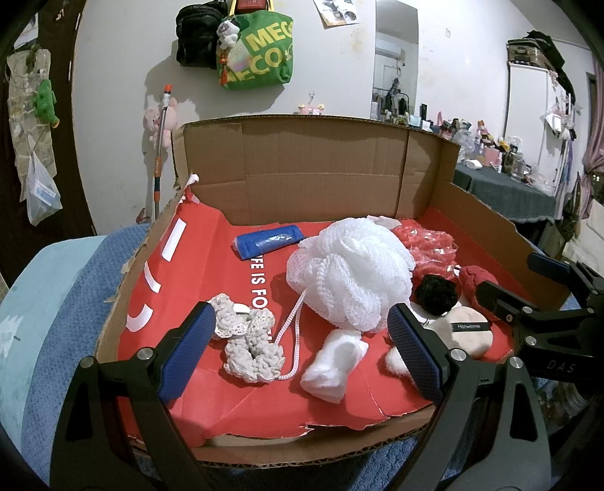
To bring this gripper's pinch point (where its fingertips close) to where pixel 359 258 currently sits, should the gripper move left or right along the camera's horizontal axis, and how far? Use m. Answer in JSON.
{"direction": "right", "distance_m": 0.037}

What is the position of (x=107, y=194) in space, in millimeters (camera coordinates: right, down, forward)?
(-1135, -273, 1005)

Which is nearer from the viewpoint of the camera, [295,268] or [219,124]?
[295,268]

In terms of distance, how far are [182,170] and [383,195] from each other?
25.4 cm

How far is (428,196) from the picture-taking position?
1.030ft

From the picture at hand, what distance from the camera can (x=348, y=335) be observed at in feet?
0.45

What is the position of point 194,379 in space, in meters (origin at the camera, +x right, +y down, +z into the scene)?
(-0.065, 0.086, 0.116)

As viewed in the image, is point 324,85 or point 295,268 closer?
point 295,268

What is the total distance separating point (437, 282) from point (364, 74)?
1.19m

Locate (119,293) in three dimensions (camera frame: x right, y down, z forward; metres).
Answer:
(-0.101, 0.029, 0.099)

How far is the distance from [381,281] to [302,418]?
9.3cm

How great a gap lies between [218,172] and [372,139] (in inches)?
7.37

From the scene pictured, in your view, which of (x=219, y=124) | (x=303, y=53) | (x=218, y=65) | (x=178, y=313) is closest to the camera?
(x=178, y=313)

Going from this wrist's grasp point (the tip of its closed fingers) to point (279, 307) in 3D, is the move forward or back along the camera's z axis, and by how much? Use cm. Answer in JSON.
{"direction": "forward", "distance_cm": 5.2}

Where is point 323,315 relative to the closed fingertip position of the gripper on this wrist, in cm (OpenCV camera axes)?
(1.6, 1.4, 1.5)

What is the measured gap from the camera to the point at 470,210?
240mm

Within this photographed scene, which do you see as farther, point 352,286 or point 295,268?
point 295,268

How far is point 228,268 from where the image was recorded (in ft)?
0.71

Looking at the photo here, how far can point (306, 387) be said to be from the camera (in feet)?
0.38

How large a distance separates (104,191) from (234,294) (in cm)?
139.3

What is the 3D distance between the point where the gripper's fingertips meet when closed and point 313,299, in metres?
0.02

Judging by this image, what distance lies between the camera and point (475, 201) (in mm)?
230

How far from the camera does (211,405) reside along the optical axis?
106mm

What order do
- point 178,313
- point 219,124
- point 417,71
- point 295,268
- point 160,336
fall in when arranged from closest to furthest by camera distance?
point 160,336 < point 178,313 < point 295,268 < point 219,124 < point 417,71

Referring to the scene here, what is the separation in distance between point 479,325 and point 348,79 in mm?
1195

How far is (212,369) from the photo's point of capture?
12.7 cm

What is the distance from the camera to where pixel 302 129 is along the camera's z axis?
24.0cm
